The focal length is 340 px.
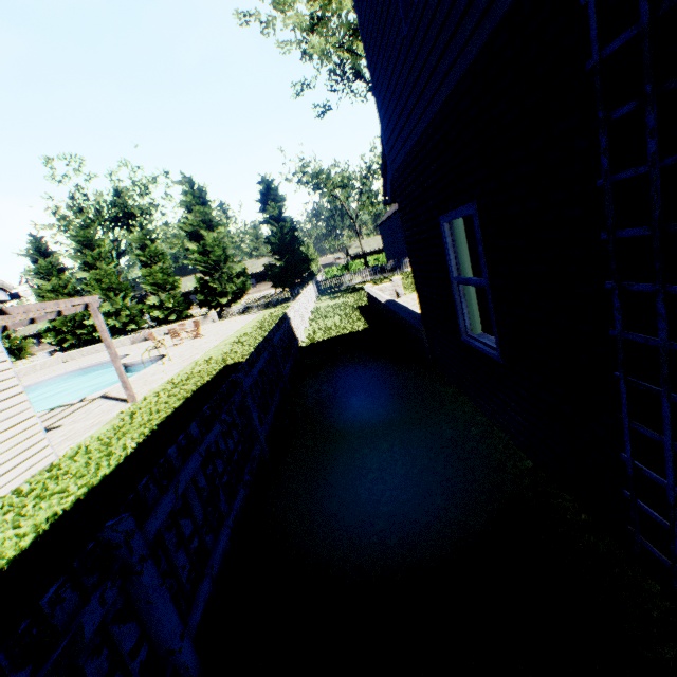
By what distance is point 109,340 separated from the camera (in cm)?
950

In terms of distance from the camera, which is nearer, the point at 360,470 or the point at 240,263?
the point at 360,470

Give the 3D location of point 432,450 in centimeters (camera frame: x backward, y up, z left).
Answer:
(-399, -132, -110)

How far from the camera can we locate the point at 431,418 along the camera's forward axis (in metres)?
4.68

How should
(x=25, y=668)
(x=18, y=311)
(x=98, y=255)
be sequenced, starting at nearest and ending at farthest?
(x=25, y=668) → (x=18, y=311) → (x=98, y=255)

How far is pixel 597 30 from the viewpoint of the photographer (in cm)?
150

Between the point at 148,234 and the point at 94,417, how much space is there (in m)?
28.2

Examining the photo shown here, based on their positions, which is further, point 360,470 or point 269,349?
point 269,349

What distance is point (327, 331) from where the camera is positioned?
1269 cm

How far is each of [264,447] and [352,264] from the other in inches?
2078

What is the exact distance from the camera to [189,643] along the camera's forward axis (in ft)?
7.28

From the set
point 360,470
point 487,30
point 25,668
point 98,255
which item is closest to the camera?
point 25,668

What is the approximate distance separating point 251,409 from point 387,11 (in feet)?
17.2

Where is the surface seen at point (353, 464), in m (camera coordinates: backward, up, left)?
(-4.03, -1.51, -0.18)

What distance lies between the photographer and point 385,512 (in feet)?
10.2

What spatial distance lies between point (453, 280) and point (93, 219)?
165ft

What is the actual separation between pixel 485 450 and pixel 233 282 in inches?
1283

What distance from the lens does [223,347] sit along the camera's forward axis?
52.2ft

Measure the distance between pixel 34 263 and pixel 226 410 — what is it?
4024 cm

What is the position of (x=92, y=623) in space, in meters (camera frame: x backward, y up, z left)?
(-1.65, -1.39, 1.20)

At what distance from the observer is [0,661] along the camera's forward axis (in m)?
1.32

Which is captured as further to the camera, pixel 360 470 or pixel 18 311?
pixel 18 311

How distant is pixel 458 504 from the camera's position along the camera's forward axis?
3004 mm
